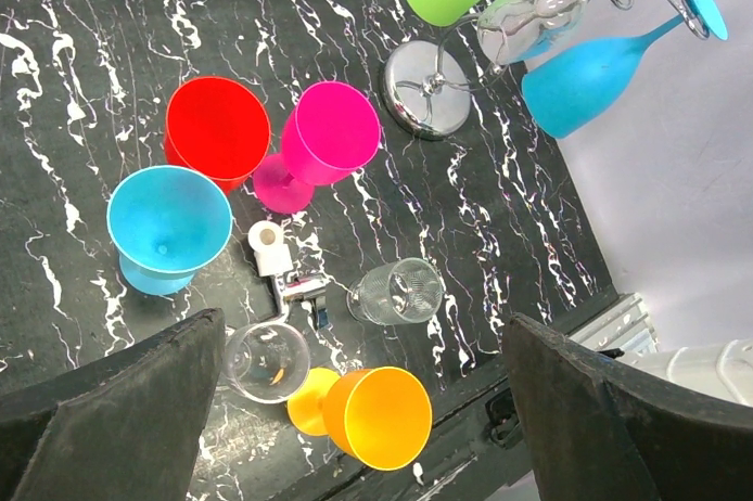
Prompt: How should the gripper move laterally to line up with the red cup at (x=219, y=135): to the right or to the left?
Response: Left

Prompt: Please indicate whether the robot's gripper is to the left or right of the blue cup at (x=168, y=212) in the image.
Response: Right

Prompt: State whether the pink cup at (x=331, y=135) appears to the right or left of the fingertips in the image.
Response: Left

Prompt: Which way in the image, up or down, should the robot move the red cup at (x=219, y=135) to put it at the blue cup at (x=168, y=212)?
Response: Down

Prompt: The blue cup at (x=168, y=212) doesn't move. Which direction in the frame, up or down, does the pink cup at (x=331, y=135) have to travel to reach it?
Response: Down

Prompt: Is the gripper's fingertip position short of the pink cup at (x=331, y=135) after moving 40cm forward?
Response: No

